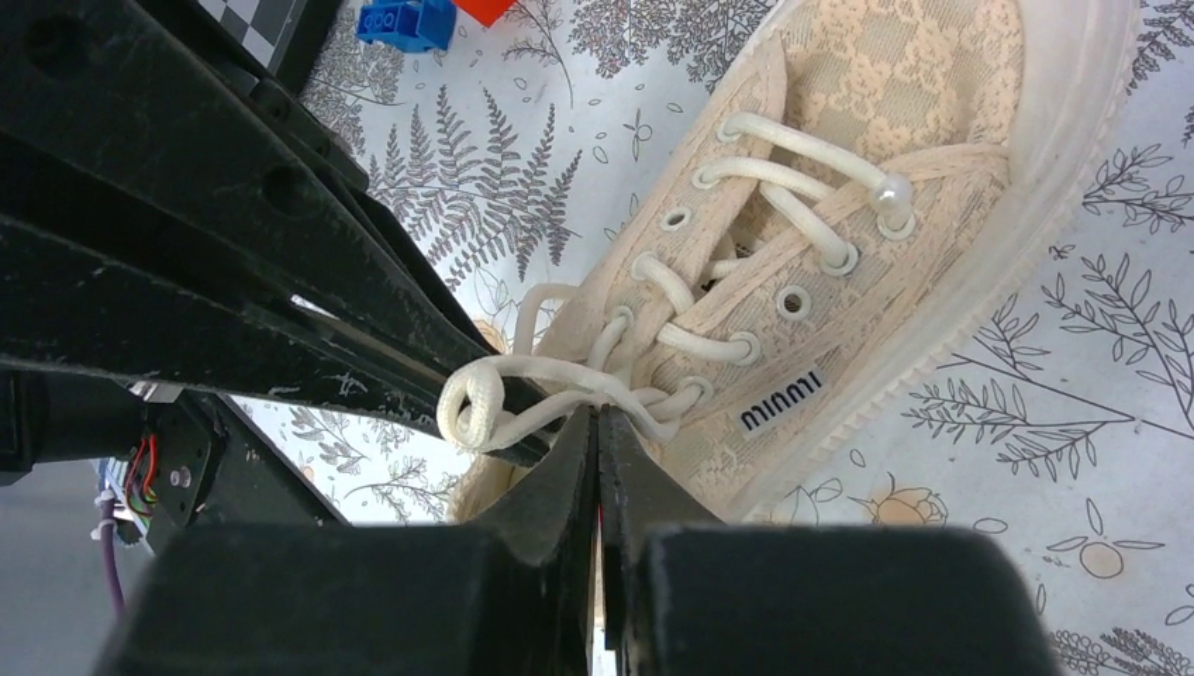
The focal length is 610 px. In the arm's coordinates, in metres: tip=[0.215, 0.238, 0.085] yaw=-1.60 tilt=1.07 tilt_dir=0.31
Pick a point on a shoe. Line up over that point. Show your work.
Shoe: at (856, 210)
Going straight down, the gripper lands at: (721, 414)
Offset right in the picture ≈ 0.058 m
Offset up in the picture ≈ 0.049 m
Picture right, in the arm's axes = (cos(yaw), sin(yaw)) = (cos(-1.60), sin(-1.60)) = (-0.029, -1.000)
Picture up, in the arm's axes = (-sin(yaw), cos(yaw)) = (1.000, -0.029)
Move = offset right × picture right + offset up × picture up = 0.058 × (-0.029, -1.000) + 0.049 × (1.000, -0.029) = (0.047, -0.059) m
Target = tip + move = (0.215, 0.238) + (0.047, -0.059) = (0.262, 0.179) m
Distance to move = √(0.047² + (-0.059)²) = 0.075 m
Lined up to begin with (within 0.02 m)? 0.075 ≥ 0.02, so no
